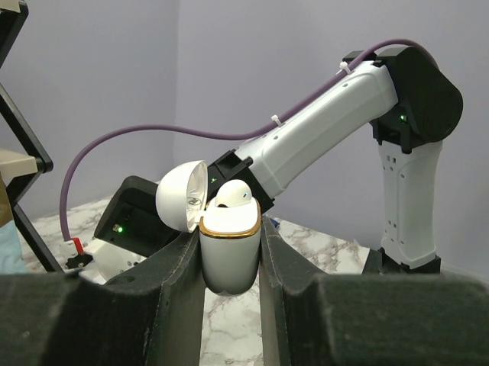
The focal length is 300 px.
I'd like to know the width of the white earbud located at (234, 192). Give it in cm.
1.5 cm, roughly.

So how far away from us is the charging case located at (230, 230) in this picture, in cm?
About 10.7 cm.

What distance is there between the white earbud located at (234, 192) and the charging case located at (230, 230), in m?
Best guess: 0.026 m.

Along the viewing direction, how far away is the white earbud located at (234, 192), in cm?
It's roughly 12.9 cm from the lens.

